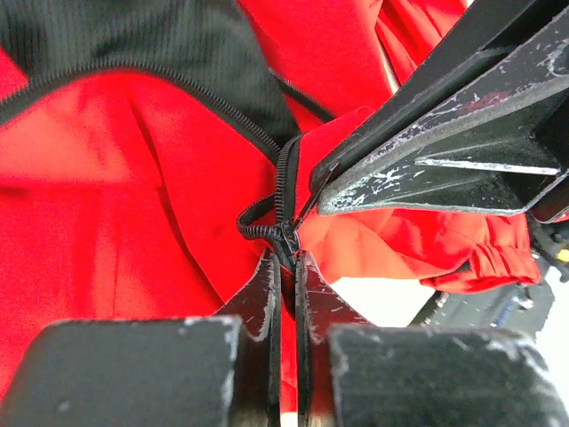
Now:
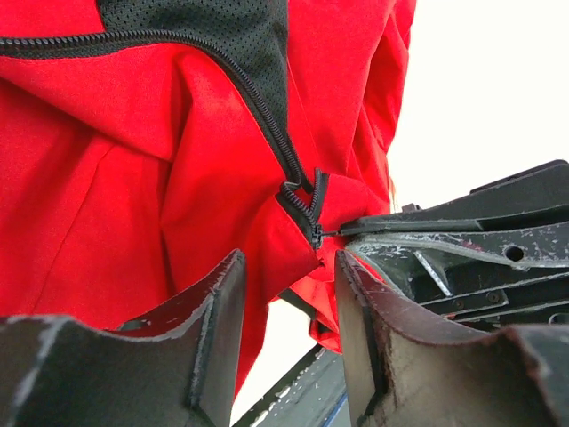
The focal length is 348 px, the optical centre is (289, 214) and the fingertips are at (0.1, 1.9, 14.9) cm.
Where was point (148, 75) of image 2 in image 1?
[99, 120]
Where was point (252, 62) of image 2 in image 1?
[196, 52]
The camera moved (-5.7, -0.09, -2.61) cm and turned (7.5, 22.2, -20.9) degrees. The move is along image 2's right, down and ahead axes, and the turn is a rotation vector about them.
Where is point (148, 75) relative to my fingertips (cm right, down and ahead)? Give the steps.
Same point in image 1: (99, 120)
Lens distortion: small
With the camera's turn undone = (99, 120) rotated by (-7.5, -22.2, 20.9) degrees = (-56, 37)
Shift in x = -56 - 148 = -204 px
Pixels from centre = -56 - 289 = -345 px
Depth = (focal length · move right - pixels from centre · move ahead) / shift = (348 · (-5.7) - (-345) · (-2.61)) / (-204) = (-1983.6 - 900.45) / (-204) = -2884.05 / (-204) = 14.1 cm
Right of the camera = (x - centre x) · depth / focal length = (148 - 289) · 14.1 / 348 = -5.7 cm
Down from the camera = (y - centre y) · depth / focal length = (75 - 214) · 14.1 / 348 = -5.6 cm
Offset = (right, down, depth) - fingertips = (-5.7, -5.6, 14.1) - (0.1, 1.9, 14.9) = (-5.8, -7.5, -0.8) cm
Would closing now pinch that exact spot? no
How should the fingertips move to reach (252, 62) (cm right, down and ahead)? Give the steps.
Same point in image 1: (196, 52)
Lens distortion: small
With the camera's turn undone = (196, 52) rotated by (-7.5, -22.2, 20.9) degrees = (110, 34)
Shift in x = 110 - 252 = -142 px
Pixels from centre = 110 - 289 = -179 px
Depth = (focal length · move right - pixels from centre · move ahead) / shift = (348 · (-5.7) - (-179) · (-2.61)) / (-142) = (-1983.6 - 467.19) / (-142) = -2450.79 / (-142) = 17.3 cm
Right of the camera = (x - centre x) · depth / focal length = (252 - 289) · 17.3 / 348 = -1.8 cm
Down from the camera = (y - centre y) · depth / focal length = (62 - 214) · 17.3 / 348 = -7.6 cm
Offset = (right, down, depth) - fingertips = (-1.8, -7.6, 17.3) - (0.1, 1.9, 14.9) = (-1.9, -9.5, 2.4) cm
Would closing now pinch that exact spot? no
